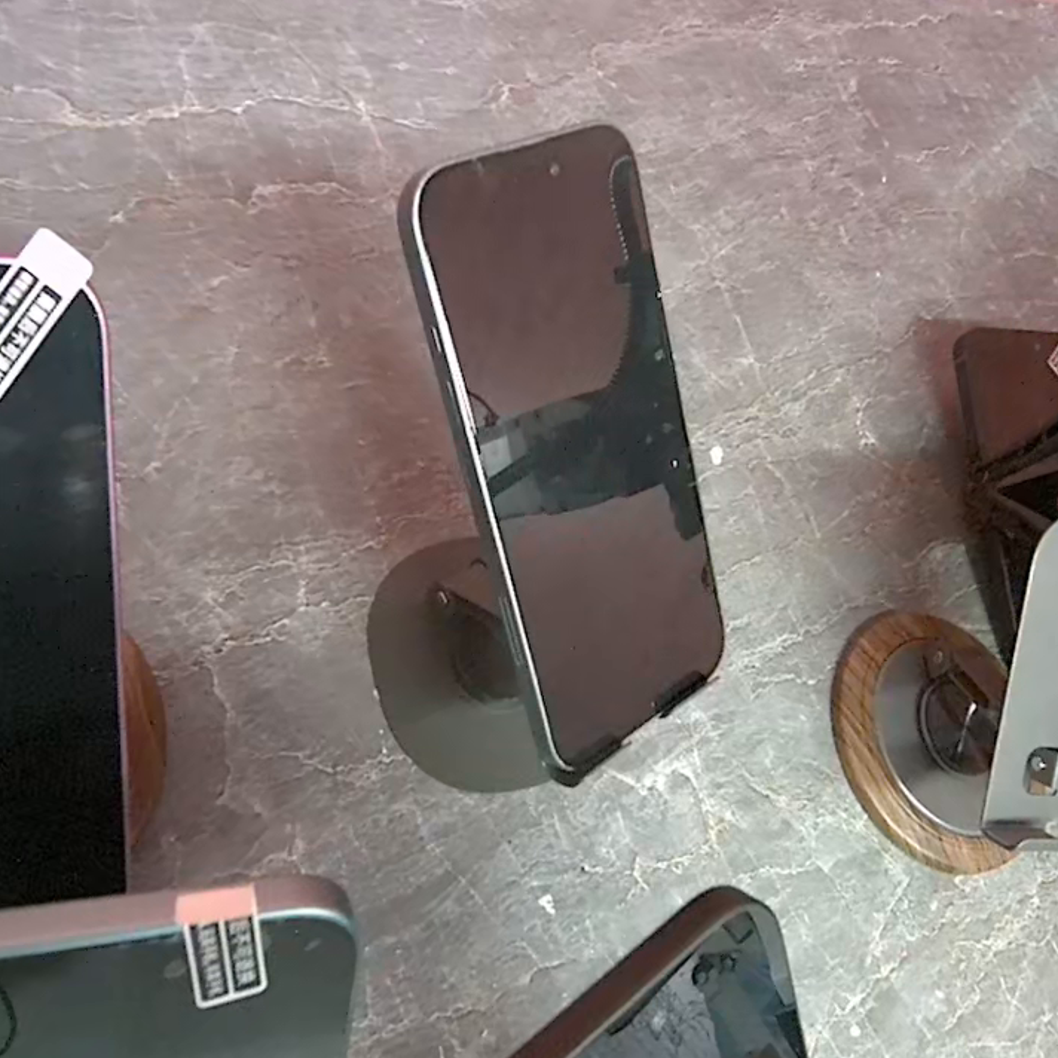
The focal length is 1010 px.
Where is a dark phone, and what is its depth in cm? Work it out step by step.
Position in the image: (531, 244)
Opposite edges: (506, 151), (653, 716)
Apparent size = √((653 - 506)² + (716 - 151)²) = 584 px
Real size ≈ 14.3 cm
Distance = focal length × real size / apparent size = 1010 × 14.3 / 584 = 24.7 cm
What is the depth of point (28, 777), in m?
0.21
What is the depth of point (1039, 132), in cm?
57.8
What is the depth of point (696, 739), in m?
0.35
